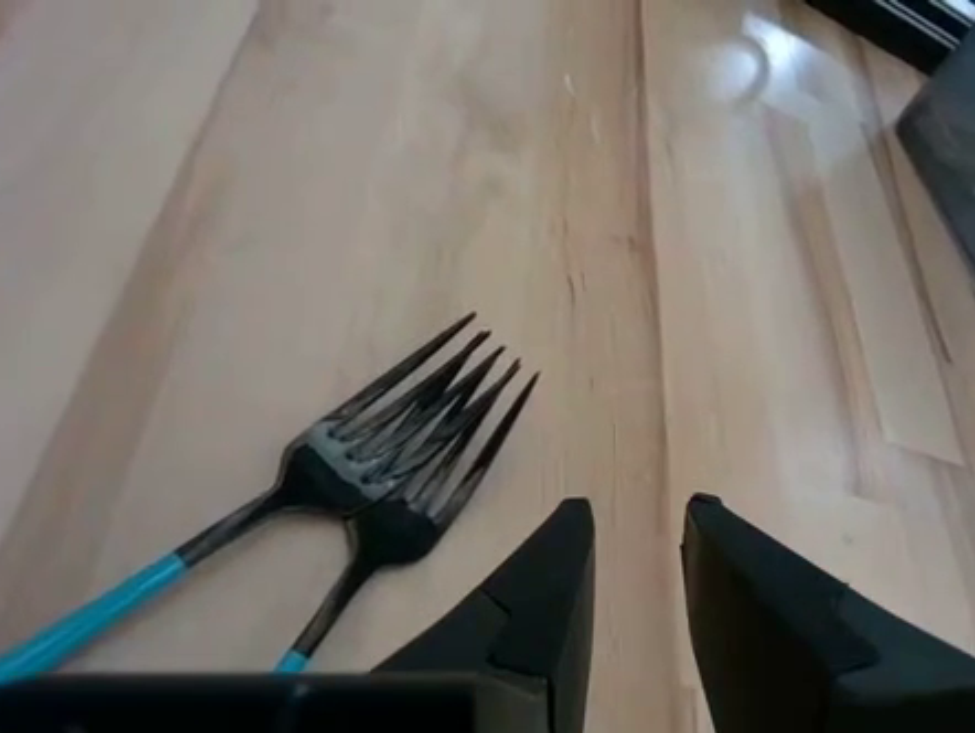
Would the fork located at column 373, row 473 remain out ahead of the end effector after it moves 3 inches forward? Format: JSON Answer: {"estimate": false}
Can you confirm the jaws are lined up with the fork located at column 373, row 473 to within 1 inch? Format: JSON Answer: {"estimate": false}
